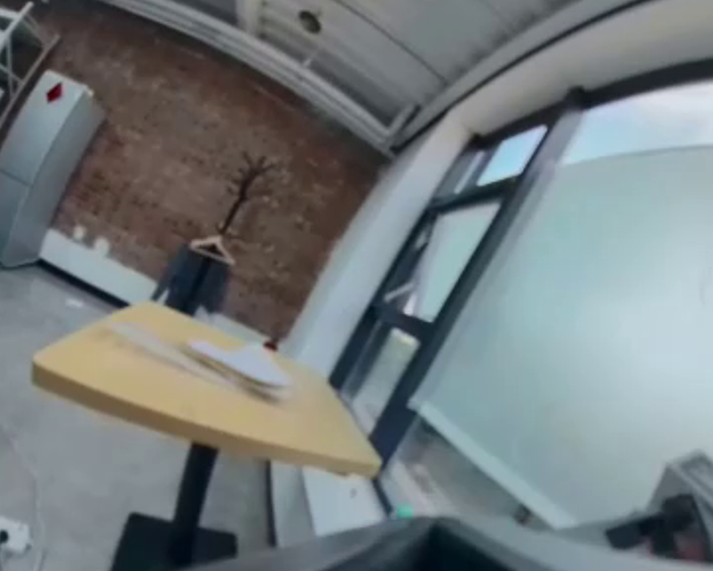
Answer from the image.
Along the camera's viewing axis, the surface at column 672, row 431 is 0.35 metres out.
Along the camera's viewing axis, the surface at column 538, row 283 is 0.98 metres out.
Along the camera's viewing axis, the surface at column 625, row 447 is 0.43 metres out.
Along the camera's viewing axis, the surface at column 334, row 176 is 3.15 metres out.
Along the camera's viewing axis, the surface at column 429, row 159 is 2.15 metres out.
Along the camera's viewing axis, the surface at column 399, row 293 is 2.07 metres out.
In this image, the depth of the surface at column 409, row 232 is roughly 2.13 metres.
